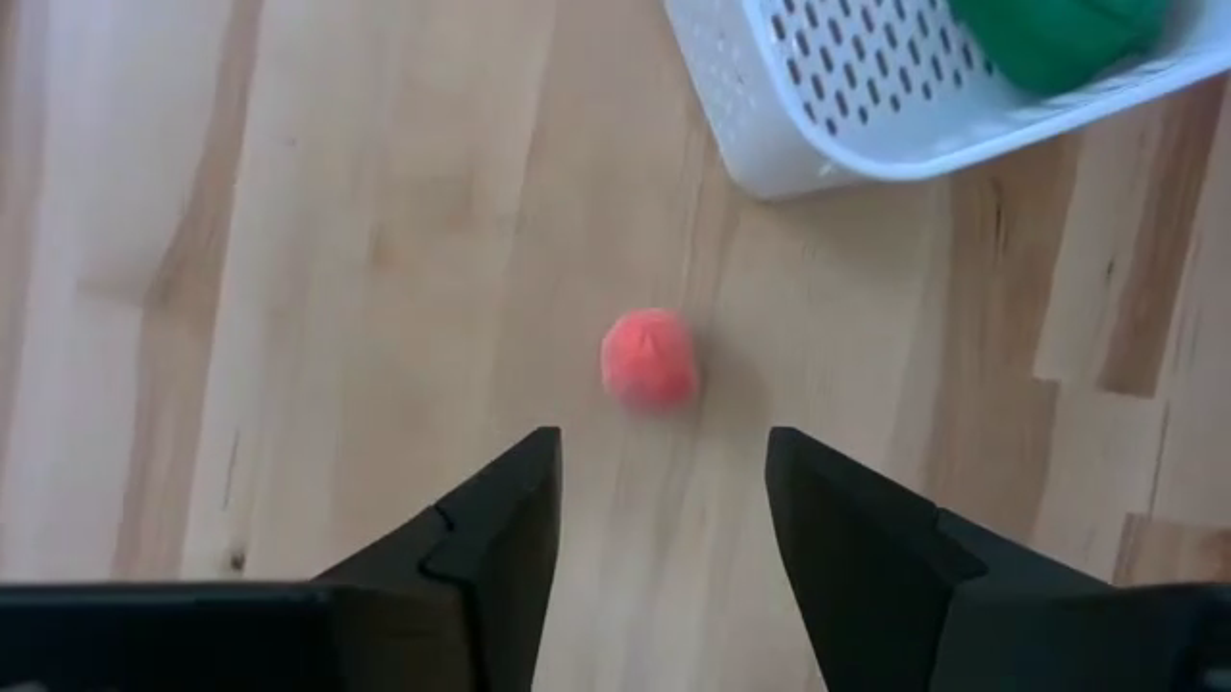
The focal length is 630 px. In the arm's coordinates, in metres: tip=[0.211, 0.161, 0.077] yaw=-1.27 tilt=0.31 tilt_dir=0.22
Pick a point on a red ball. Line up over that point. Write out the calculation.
Red ball: at (647, 362)
Going straight down, the gripper lands at: (647, 402)
Offset right in the image ≈ 0.000 m
Offset up in the image ≈ 0.013 m
Image right, in the arm's axes = (cos(yaw), sin(yaw)) = (cos(-1.27), sin(-1.27)) = (0.296, -0.955)
Image up, in the arm's axes = (-sin(yaw), cos(yaw)) = (0.955, 0.296)
Move = offset right × image right + offset up × image up = 0.000 × (0.296, -0.955) + 0.013 × (0.955, 0.296) = (0.012, 0.004) m
New position = tip + move = (0.211, 0.161) + (0.012, 0.004) = (0.223, 0.165) m
Distance to move = √(0.012² + 0.004²) = 0.013 m
Lined up already (within 0.02 m)? 0.013 < 0.02, so yes
